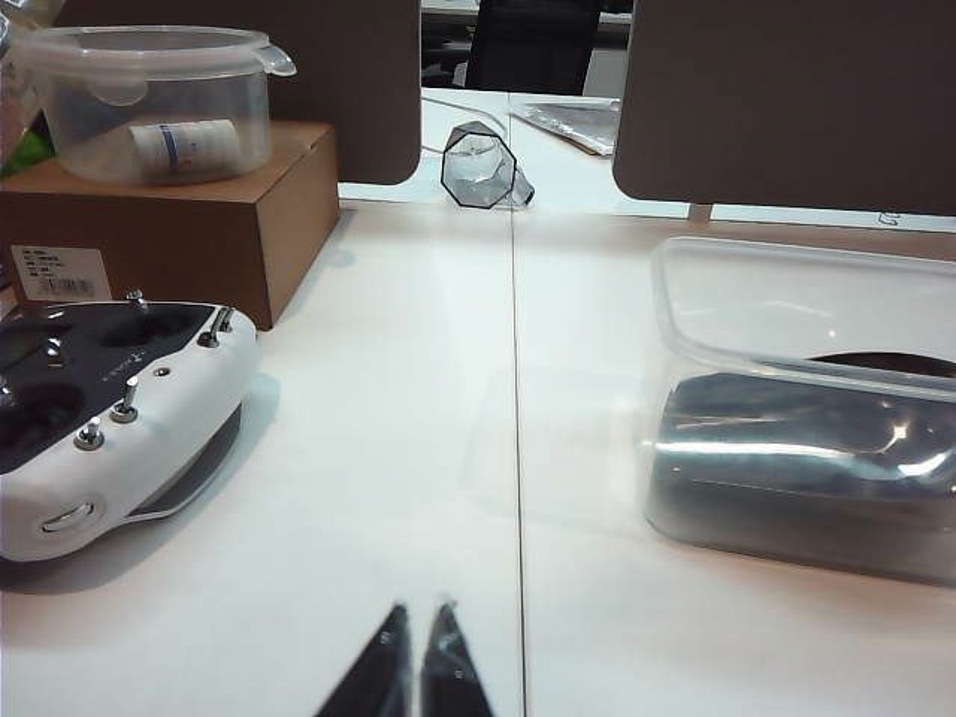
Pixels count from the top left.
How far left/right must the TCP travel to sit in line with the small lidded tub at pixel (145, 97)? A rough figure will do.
It's 0.20 meters left.
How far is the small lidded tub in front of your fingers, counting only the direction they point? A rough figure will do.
Roughly 0.36 meters ahead of the tips.
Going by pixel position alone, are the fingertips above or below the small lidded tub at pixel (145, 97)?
The fingertips appear below the small lidded tub at pixel (145, 97) in the photo.
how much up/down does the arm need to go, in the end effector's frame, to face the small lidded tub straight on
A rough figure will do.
I'd say 0.02 meters up.
